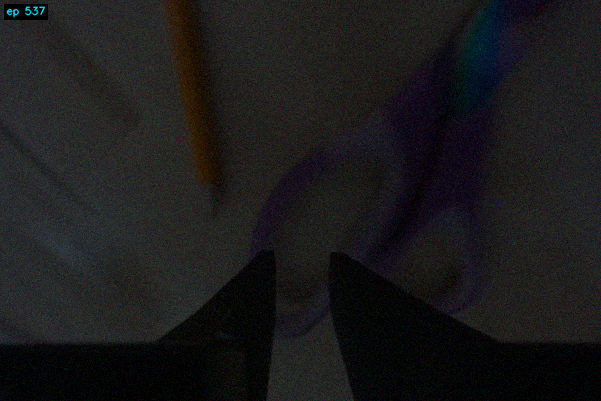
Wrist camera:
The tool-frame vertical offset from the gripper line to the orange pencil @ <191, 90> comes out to 2 inches up.
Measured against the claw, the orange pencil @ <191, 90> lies left.
